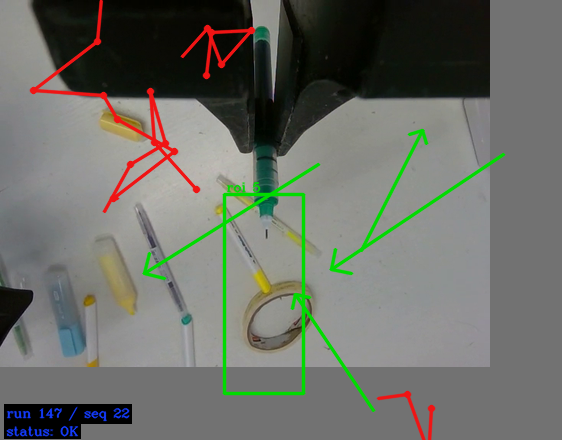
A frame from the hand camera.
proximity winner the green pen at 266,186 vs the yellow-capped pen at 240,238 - The green pen.
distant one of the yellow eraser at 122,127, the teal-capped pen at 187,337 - The teal-capped pen.
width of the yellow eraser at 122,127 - 0.020 meters.
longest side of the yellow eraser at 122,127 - 0.045 meters.
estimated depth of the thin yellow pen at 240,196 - 0.336 meters.
